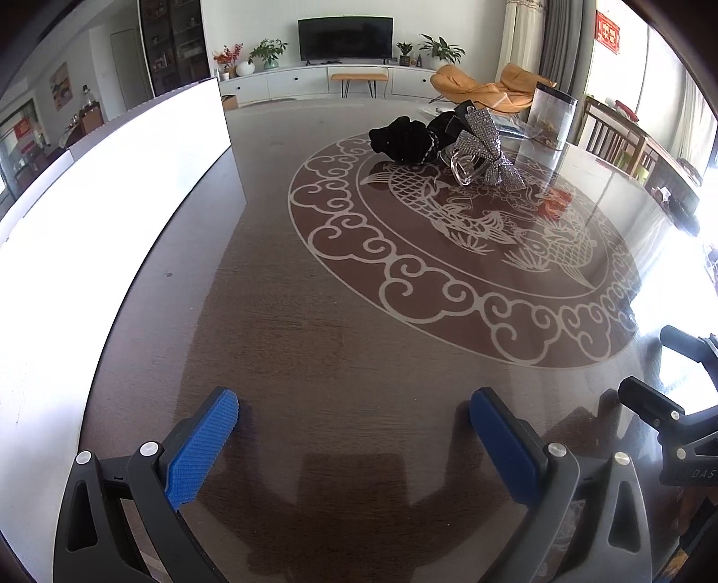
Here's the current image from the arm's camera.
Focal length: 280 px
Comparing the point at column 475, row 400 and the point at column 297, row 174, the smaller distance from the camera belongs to the point at column 475, row 400.
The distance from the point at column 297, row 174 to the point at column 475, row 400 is 23 cm.
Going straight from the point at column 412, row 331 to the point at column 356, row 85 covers 273 cm.
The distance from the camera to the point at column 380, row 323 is 14 cm.
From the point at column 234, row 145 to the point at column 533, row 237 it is 35 cm.
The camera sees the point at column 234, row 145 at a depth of 28 cm.
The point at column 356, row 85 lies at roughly 191 cm from the camera.
